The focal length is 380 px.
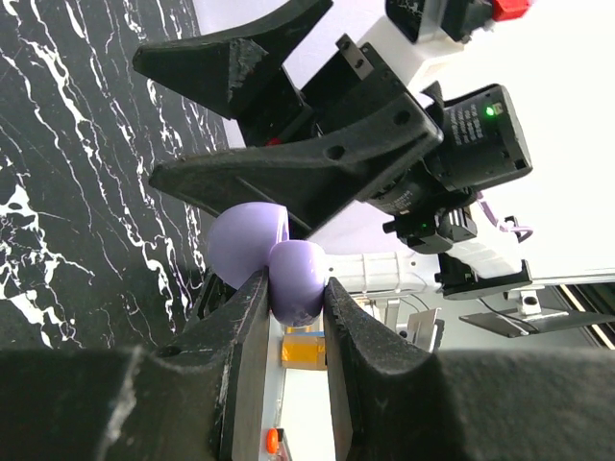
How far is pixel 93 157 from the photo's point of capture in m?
0.326

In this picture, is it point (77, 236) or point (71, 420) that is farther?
point (77, 236)

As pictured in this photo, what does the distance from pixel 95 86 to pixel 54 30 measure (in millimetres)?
53

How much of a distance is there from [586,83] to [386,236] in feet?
1.503

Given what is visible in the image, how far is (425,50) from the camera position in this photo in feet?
0.659

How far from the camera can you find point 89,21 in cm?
33.7

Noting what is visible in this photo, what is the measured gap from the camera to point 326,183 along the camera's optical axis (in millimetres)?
186

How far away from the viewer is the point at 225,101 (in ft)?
0.820

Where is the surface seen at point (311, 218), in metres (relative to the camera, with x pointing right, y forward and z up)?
(0.006, 0.194, 0.008)

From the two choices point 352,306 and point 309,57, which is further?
point 309,57

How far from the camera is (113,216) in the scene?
347 millimetres

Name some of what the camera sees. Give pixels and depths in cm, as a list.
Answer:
- purple case (248,252): 14.2 cm

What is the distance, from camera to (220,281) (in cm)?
58.5

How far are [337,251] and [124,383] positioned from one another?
86.6 centimetres

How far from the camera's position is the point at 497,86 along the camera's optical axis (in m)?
0.237

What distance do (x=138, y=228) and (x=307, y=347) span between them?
731 millimetres

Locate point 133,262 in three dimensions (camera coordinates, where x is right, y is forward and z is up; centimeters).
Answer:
(-16.6, 37.2, -2.9)

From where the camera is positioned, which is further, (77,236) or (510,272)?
(510,272)
